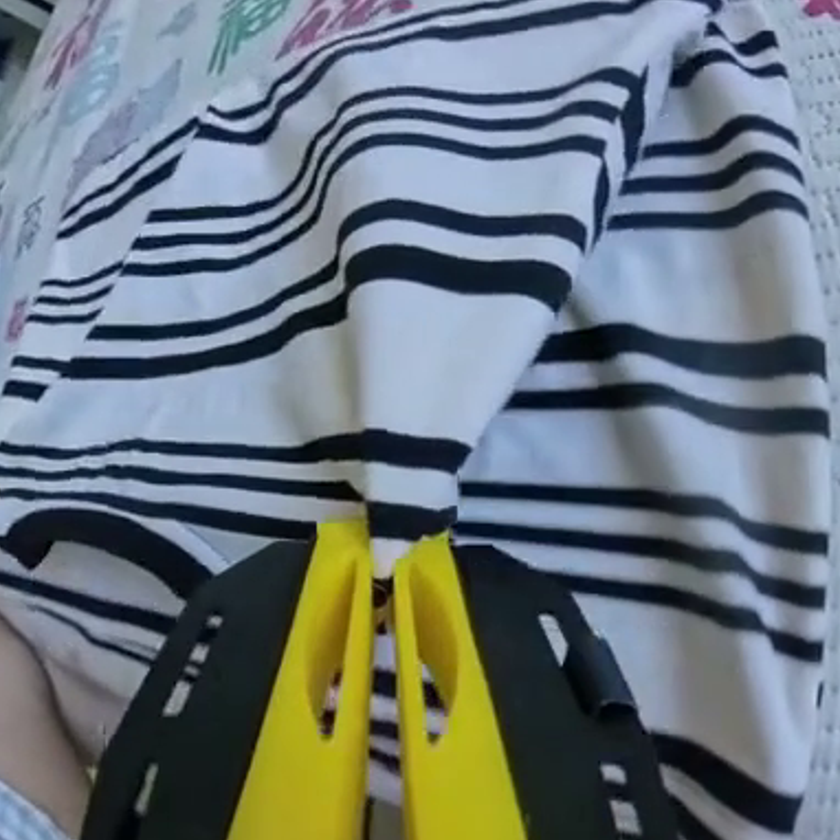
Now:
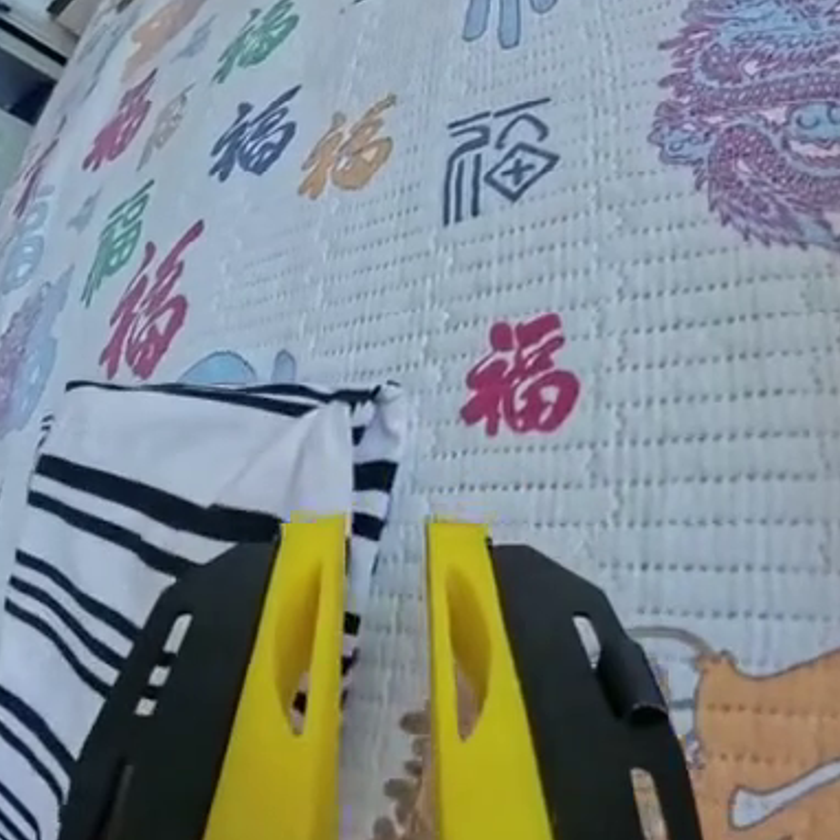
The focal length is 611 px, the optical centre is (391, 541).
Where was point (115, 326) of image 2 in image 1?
[289, 54]
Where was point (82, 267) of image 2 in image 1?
[198, 52]
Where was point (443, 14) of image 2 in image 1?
out of view
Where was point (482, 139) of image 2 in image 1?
out of view
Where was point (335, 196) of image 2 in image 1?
out of view
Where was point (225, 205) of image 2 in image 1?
out of view
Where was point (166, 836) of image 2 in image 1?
on the gripper
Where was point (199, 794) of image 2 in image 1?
on the gripper
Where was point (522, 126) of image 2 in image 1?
out of view
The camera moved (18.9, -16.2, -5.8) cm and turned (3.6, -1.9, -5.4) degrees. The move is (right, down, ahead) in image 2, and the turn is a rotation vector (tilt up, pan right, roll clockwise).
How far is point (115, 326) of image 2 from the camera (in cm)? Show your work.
Same point in image 1: (289, 54)
Lens distortion: too large to triangulate
Depth by eye ≈ 45.1 cm
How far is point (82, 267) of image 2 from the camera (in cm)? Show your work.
Same point in image 1: (198, 52)
Lens distortion: too large to triangulate
Depth by eye ≈ 53.9 cm
